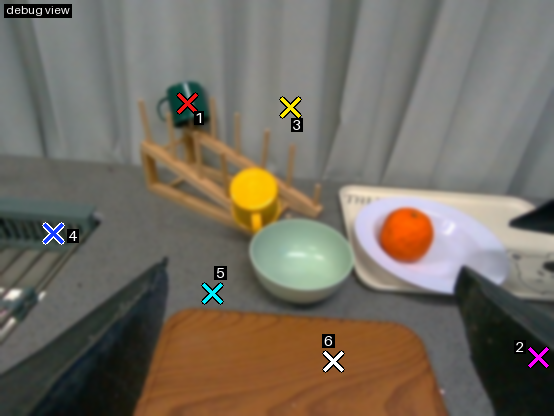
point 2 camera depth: 3 in
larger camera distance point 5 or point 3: point 3
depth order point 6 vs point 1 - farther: point 1
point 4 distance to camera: 24 in
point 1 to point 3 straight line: 8 in
